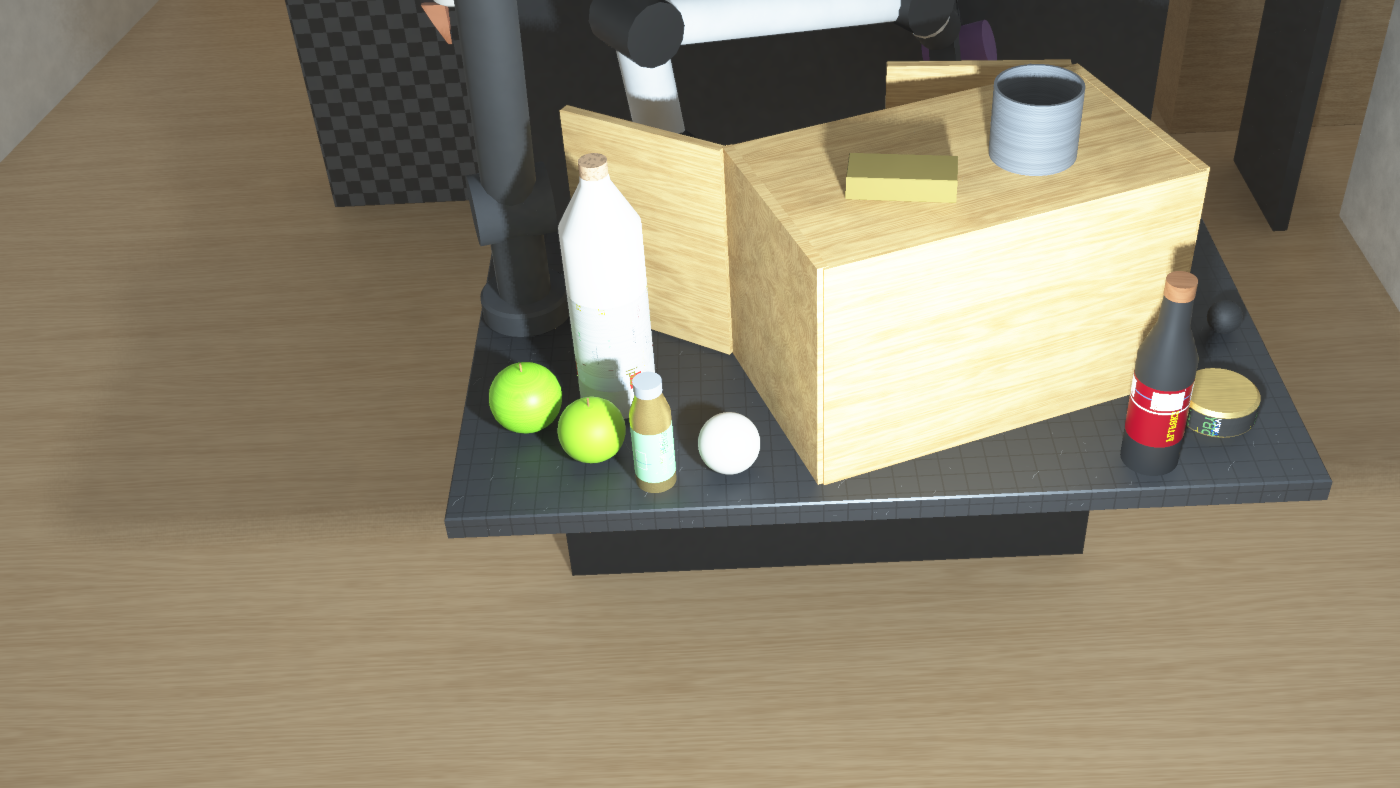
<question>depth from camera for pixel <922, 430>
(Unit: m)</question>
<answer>Its depth is about 1.59 metres.</answer>
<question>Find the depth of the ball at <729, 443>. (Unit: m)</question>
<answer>1.56 metres or so.</answer>
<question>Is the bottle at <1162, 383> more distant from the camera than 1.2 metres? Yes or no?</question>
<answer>yes</answer>
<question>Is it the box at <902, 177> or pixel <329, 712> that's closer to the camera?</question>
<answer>The box at <902, 177>, by the look of it.</answer>
